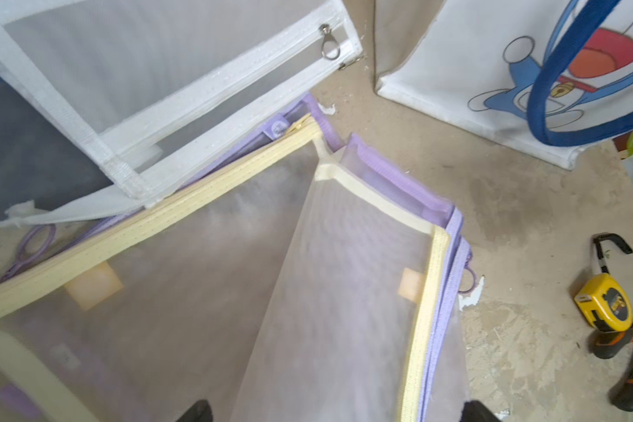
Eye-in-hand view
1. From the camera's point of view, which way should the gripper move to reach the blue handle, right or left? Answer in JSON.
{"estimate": "right"}
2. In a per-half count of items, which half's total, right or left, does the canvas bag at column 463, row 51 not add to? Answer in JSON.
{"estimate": "left"}
